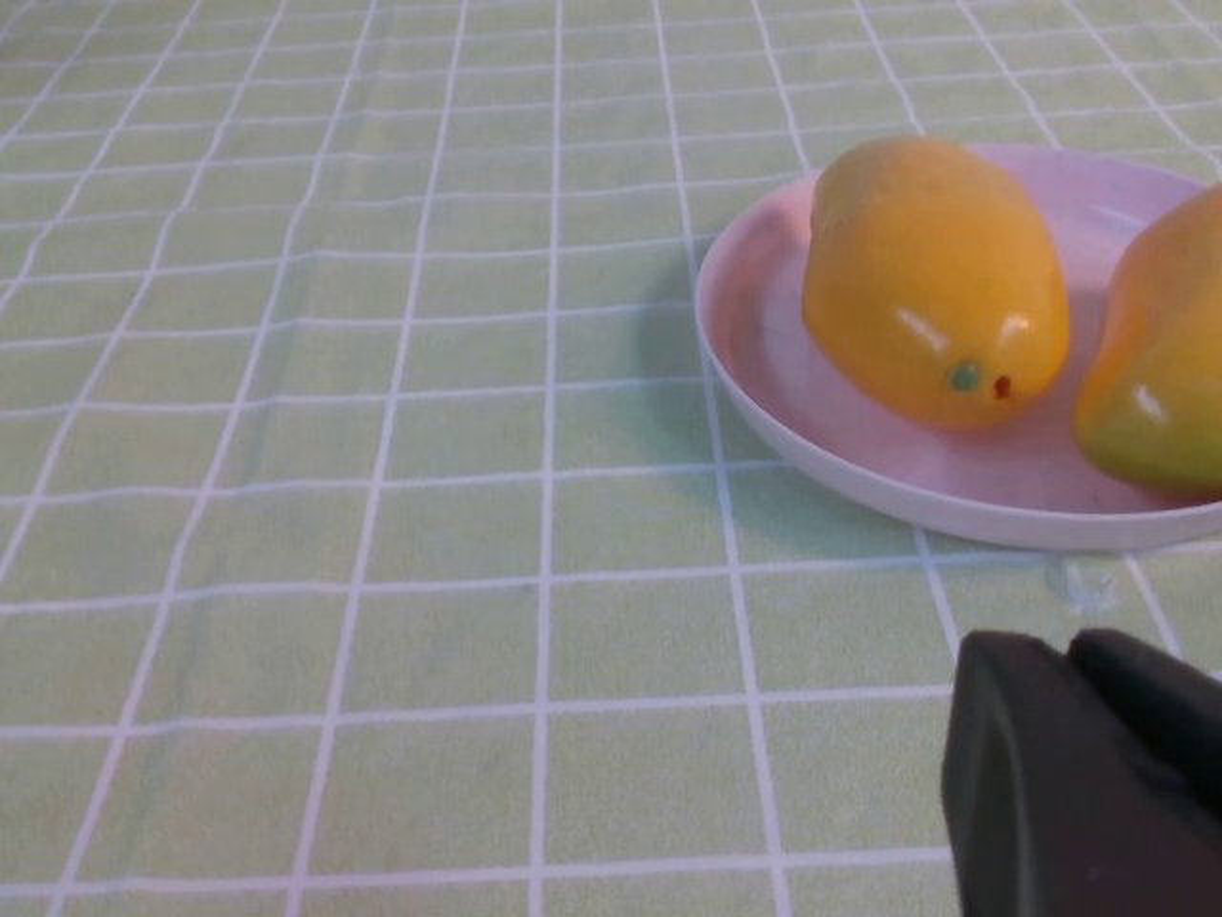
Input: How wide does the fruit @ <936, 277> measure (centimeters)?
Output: Around 6.7 cm, I'd say.
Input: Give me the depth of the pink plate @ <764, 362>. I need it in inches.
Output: Around 14.0 in.
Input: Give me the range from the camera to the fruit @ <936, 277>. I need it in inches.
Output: Its depth is about 11.4 in.
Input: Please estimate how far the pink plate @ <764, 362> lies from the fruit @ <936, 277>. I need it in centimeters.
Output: Estimated: 7.5 cm.
